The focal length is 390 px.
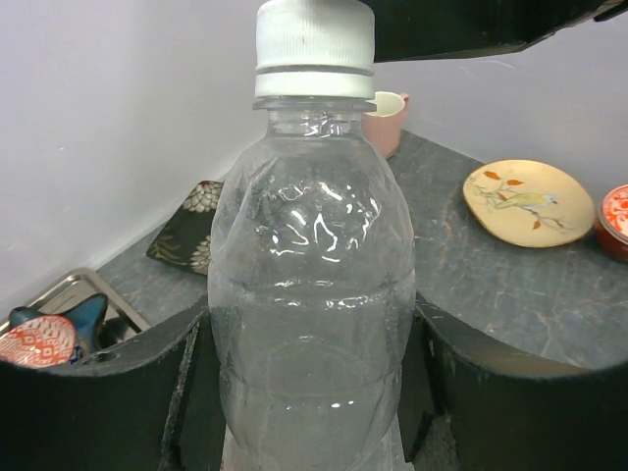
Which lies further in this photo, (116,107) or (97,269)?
(97,269)

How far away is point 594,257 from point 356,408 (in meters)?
0.636

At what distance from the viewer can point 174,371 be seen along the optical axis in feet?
0.250

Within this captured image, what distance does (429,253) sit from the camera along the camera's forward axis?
61.5cm

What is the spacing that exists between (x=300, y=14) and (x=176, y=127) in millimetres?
659

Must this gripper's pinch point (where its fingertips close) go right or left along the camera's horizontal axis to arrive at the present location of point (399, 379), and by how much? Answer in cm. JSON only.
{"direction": "right", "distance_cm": 2.4}

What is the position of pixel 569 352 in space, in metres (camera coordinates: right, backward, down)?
(0.325, -0.494, 0.151)

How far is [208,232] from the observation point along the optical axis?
677mm

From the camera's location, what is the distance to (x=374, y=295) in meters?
0.088

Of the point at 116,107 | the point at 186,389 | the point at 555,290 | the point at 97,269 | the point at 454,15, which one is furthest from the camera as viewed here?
the point at 97,269

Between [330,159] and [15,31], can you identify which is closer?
[330,159]

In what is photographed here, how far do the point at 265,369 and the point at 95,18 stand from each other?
0.609 metres

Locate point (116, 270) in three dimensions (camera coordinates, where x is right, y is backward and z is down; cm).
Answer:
(-34.8, -65.3, 5.7)

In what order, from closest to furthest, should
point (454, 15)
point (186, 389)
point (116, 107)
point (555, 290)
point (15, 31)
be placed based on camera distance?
point (186, 389), point (454, 15), point (15, 31), point (555, 290), point (116, 107)

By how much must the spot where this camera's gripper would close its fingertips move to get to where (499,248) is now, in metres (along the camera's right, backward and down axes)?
(0.287, -0.458, 0.000)

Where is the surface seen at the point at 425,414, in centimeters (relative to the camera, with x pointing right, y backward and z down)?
(2.6, -9.5, 4.4)

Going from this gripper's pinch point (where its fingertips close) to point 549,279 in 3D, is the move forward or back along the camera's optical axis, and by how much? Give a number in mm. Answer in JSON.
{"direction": "forward", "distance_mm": 415}

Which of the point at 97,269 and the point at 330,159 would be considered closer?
the point at 330,159

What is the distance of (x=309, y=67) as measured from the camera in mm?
87

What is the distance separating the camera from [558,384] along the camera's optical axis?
43 mm

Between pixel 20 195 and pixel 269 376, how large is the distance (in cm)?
62.6

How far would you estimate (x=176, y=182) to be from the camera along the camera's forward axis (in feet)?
2.395

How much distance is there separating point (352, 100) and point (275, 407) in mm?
76

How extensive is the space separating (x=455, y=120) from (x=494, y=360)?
793 mm

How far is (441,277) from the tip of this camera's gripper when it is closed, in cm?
47.5

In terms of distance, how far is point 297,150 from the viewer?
9.0 cm

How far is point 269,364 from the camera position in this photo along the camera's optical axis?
89 millimetres
